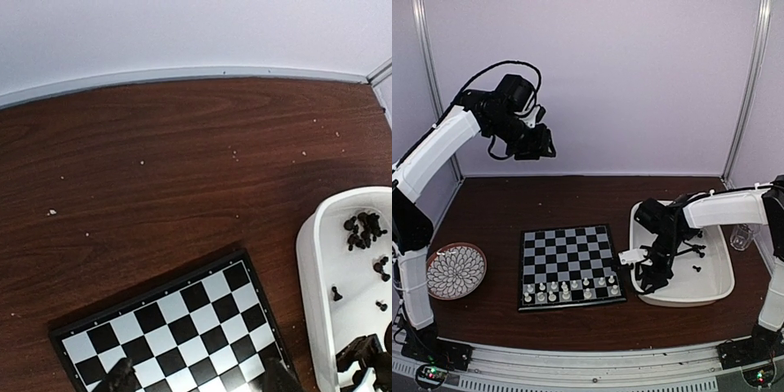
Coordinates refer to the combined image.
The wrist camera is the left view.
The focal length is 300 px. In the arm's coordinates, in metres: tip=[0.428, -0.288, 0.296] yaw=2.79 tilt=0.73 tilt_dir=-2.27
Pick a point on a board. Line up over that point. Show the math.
Board: at (172, 338)
Where the gripper would land: (134, 317)
Gap right in the picture ≈ 0.048 m
Gap up in the picture ≈ -0.026 m
Picture right, in the arm's axes = (cos(yaw), sin(yaw)) = (cos(2.79), sin(2.79)) = (-0.939, 0.344)
Picture up, in the arm's axes = (-sin(yaw), cos(yaw)) = (-0.344, -0.939)
Move = gap right × picture right + gap up × picture up = 0.048 × (-0.939, 0.344) + (-0.026) × (-0.344, -0.939) = (-0.036, 0.041) m
Target = tip + move = (0.428, -0.288) + (-0.036, 0.041) = (0.392, -0.247) m
Distance to move = √((-0.036)² + 0.041²) = 0.055 m
Lined up before moving (within 0.02 m)? 0.055 ≥ 0.02, so no
